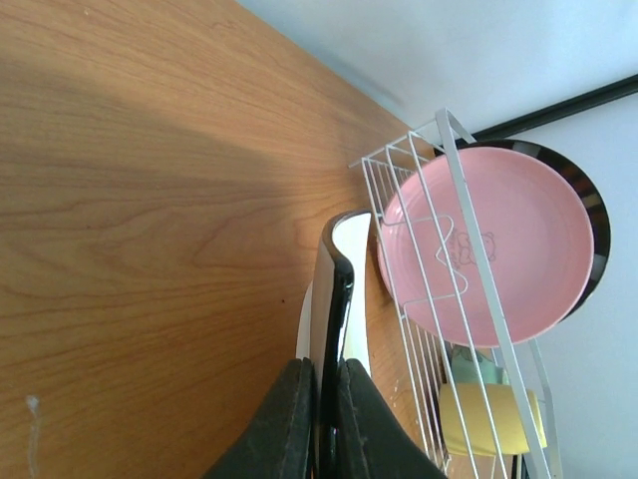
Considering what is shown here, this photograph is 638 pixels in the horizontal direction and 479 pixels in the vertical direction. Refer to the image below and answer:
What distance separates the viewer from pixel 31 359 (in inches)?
5.36

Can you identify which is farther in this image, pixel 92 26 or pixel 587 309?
pixel 587 309

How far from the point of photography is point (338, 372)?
0.263 ft

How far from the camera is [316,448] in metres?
0.08

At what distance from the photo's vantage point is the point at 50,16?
0.17 m

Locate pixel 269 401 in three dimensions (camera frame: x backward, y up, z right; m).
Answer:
(-0.070, -0.029, -0.008)

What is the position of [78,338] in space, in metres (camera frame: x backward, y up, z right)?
(-0.151, -0.038, -0.093)

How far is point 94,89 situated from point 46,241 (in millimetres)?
81

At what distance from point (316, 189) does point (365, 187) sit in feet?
0.41

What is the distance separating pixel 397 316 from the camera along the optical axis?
15.92 inches

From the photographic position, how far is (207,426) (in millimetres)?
192

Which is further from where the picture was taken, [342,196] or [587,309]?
[587,309]

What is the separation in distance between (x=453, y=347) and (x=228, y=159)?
0.45 m

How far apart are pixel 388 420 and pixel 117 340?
14.0 cm

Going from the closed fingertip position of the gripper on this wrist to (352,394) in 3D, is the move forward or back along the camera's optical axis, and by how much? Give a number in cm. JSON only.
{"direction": "back", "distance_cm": 2.3}

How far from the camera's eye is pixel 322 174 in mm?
374

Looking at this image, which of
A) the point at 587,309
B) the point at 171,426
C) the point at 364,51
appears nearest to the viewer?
the point at 171,426

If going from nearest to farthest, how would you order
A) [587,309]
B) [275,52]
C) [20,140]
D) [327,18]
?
[20,140], [275,52], [327,18], [587,309]

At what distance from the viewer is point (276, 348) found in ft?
0.83

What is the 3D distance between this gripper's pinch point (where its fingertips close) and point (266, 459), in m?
0.04

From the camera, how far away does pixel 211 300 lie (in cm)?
21.5

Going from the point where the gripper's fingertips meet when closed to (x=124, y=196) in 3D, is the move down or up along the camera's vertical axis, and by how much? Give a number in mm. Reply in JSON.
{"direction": "up", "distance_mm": 56}

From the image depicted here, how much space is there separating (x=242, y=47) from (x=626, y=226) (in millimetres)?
867

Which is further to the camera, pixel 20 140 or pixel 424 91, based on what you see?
pixel 424 91

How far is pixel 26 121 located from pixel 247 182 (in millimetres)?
135

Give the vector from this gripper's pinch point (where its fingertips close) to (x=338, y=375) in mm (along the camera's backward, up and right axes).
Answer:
(15, 7, 3)

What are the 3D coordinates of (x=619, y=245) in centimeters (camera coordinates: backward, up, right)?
(-80.7, -1.1, 63.6)
